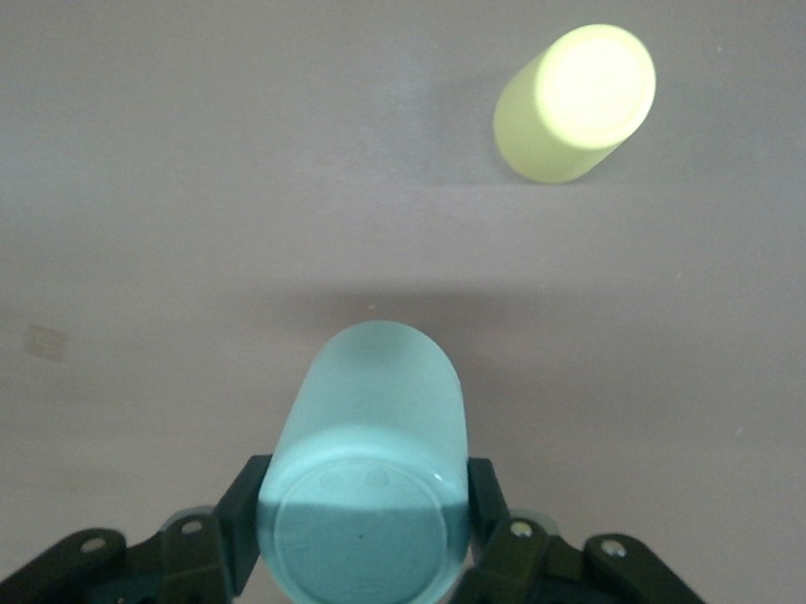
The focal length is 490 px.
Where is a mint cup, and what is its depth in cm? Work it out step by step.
Position in the image: (365, 522)
Edge pixels: (271, 462), (466, 462)
Apparent size = 466 - 271 = 195 px
Real size ≈ 5.1 cm
Distance from the camera = focal length × real size / apparent size = 490 × 5.1 / 195 = 12.8 cm
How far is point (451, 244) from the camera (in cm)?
32.0
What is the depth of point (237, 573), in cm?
11.9
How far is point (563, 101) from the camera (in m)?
0.228
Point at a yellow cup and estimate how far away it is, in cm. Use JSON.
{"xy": [583, 95], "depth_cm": 22.7}
